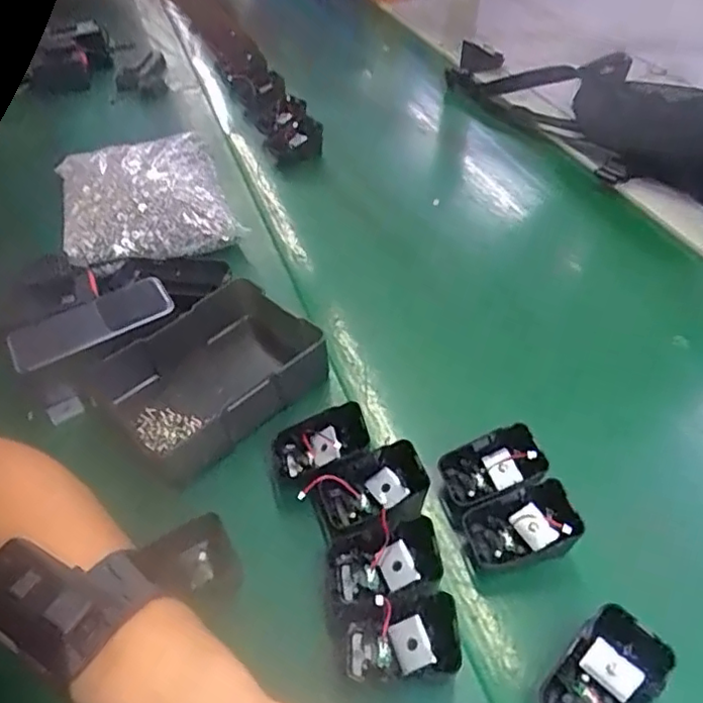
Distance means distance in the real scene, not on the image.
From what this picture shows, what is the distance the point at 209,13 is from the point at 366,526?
36.52 inches

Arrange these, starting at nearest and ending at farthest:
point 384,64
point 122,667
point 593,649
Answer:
point 122,667 → point 593,649 → point 384,64

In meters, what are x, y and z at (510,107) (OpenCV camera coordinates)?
(0.220, -0.337, 0.853)

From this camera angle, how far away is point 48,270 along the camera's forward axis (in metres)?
0.553

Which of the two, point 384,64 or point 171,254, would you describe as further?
point 384,64

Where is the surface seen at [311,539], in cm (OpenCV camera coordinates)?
(-2.7, 12.8, 42.1)

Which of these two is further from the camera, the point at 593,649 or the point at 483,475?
the point at 483,475

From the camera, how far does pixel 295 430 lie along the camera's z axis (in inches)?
17.68

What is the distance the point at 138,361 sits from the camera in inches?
20.14

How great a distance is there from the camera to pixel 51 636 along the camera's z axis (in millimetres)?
242

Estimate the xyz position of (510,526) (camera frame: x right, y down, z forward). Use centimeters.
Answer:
(10.5, 11.6, 40.9)

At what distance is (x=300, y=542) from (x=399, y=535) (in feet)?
0.249

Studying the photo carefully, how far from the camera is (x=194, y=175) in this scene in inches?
26.55

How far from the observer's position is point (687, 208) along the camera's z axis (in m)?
0.676

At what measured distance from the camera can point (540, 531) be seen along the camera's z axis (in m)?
0.402

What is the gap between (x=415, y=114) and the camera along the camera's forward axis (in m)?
0.967

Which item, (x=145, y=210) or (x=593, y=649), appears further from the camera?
(x=145, y=210)

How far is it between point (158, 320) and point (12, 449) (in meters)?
0.191

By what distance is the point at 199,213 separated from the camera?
2.012 ft

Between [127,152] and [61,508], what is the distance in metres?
0.506

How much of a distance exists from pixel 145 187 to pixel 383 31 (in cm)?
53.4

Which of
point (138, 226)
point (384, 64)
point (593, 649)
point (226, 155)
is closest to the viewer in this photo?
point (593, 649)

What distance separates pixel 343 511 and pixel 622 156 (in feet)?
1.866
